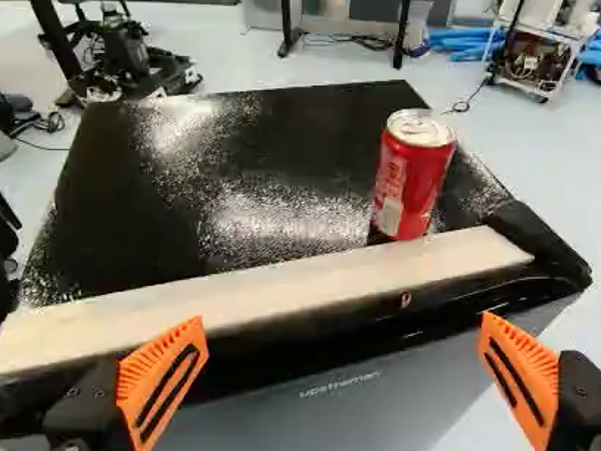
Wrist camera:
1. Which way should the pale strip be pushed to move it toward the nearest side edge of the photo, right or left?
left
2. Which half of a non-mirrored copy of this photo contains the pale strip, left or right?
left
